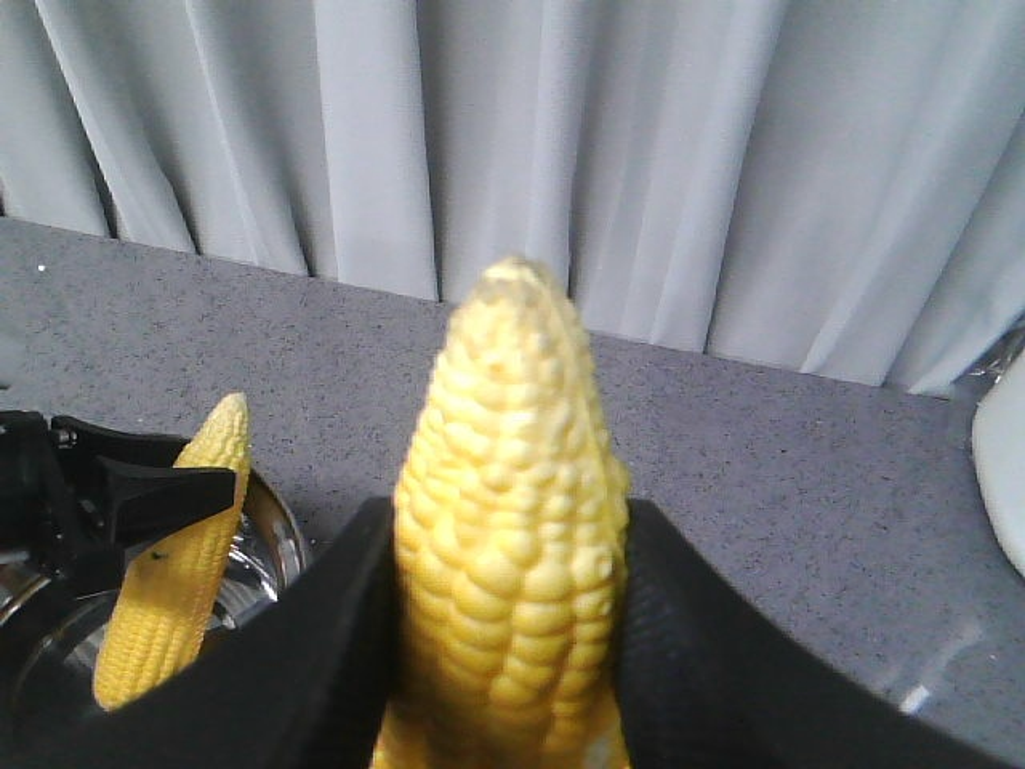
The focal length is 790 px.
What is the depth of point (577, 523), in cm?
10.1
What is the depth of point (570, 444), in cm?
10.1
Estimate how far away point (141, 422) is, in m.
0.640
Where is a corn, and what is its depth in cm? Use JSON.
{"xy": [510, 492], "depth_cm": 9.9}
